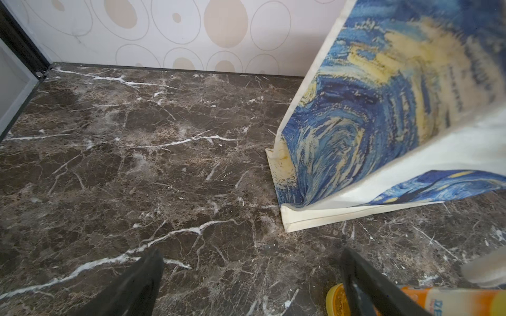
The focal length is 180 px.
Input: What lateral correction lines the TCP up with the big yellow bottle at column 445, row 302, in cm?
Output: right 13.6cm
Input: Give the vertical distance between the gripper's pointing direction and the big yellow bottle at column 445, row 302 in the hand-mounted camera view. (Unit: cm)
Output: down 5.2cm
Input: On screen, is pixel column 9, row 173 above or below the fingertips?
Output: above
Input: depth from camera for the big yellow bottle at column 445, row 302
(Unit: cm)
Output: approximately 12.3cm
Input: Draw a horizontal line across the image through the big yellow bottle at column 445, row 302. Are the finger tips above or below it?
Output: above
